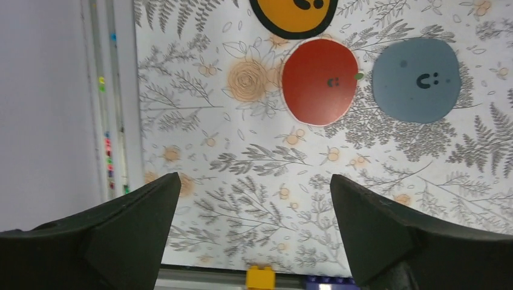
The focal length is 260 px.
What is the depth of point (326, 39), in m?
0.26
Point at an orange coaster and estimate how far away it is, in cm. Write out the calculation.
Location: (321, 66)
Edges: (312, 124), (326, 40)
Span in the image = sqrt((326 - 312)^2 + (124 - 40)^2) = 85 px
Actual span: about 8.5 cm
Depth = focal length * actual span / span in the image = 260 * 8.5 / 85 = 26.0 cm
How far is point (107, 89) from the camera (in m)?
0.32
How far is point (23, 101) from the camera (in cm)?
24.9
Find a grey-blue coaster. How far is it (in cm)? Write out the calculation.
Location: (415, 70)
Edges: (373, 78), (461, 82)
Span in the image = sqrt((461 - 373)^2 + (82 - 78)^2) = 88 px
Actual span: about 8.6 cm
Depth = focal length * actual span / span in the image = 260 * 8.6 / 88 = 25.4 cm
